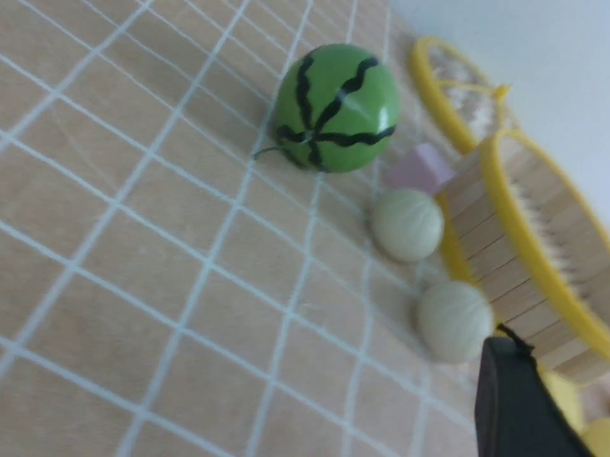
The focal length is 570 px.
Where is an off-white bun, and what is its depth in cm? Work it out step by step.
Pixel: (408, 224)
Opposite edges: (386, 192), (428, 255)
Apparent size = √((428 − 386)² + (255 − 192)²) = 76 px
Real size ≈ 5.0 cm
Distance from the camera = focal length × real size ÷ apparent size = 570 × 5.0 ÷ 76 = 37.5 cm
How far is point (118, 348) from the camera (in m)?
0.194
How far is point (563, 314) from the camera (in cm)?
39.7
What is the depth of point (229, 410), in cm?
21.5
